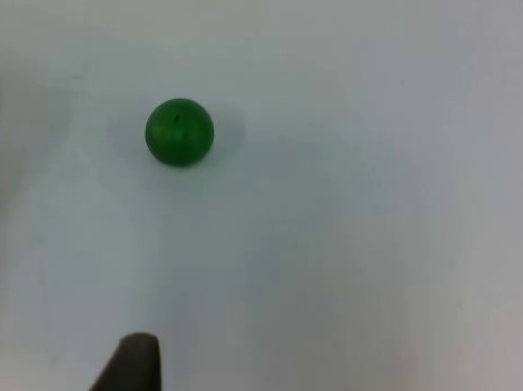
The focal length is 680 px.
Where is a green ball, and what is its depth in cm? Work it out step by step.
Position in the image: (179, 133)
Edge pixels: (145, 132), (214, 132)
Apparent size = 214 − 145 = 69 px
Physical size ≈ 4.4 cm
Distance from the camera = focal length × physical size ÷ apparent size = 680 × 4.4 ÷ 69 = 43.4 cm
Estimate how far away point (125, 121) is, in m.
0.469
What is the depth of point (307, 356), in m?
0.390
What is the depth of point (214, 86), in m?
0.478
